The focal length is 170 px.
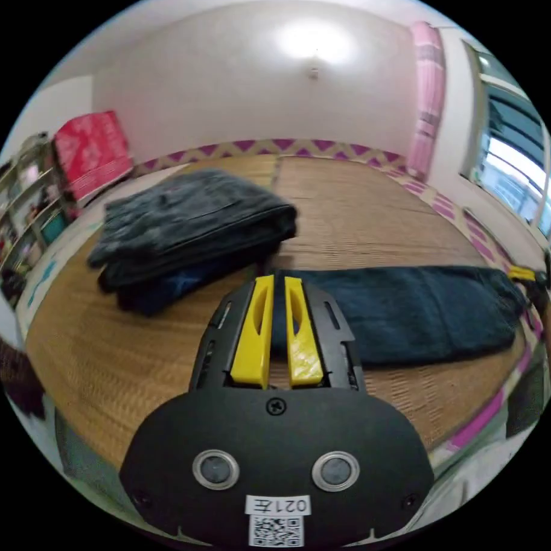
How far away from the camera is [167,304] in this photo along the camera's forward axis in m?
0.264

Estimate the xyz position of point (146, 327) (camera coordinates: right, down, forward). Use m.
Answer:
(-0.218, 0.086, 0.232)

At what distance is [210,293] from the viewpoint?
11.10 inches

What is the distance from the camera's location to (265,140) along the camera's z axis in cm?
155.4

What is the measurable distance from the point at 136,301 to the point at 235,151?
2.016 m

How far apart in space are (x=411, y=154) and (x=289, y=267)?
2.264 meters

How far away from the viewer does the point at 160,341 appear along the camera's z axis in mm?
219

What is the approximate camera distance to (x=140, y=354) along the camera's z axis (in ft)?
0.657

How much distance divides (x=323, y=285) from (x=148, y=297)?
0.307 m

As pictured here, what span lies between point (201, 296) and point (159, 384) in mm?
158

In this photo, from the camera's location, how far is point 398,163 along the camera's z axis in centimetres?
155.5

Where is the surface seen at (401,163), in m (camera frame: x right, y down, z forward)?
(1.631, -1.487, 1.545)

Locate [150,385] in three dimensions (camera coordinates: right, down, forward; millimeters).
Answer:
(-179, 154, 172)

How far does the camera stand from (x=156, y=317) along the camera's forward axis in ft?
0.808

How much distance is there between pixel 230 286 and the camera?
0.292m

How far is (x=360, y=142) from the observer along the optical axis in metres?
1.485

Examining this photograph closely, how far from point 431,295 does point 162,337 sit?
0.520 m
